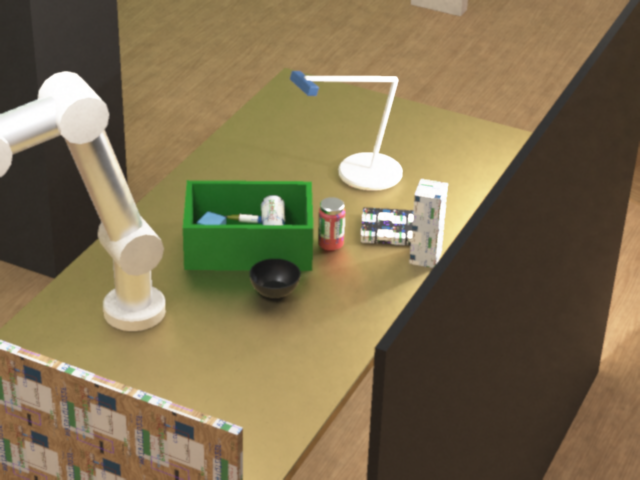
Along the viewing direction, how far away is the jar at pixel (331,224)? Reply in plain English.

I'd estimate 3.45 meters.

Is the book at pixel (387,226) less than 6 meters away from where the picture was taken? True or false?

True.

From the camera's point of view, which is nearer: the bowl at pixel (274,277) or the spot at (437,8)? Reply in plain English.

Pretty sure it's the bowl at pixel (274,277).

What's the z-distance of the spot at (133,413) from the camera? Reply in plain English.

Roughly 2.65 meters.

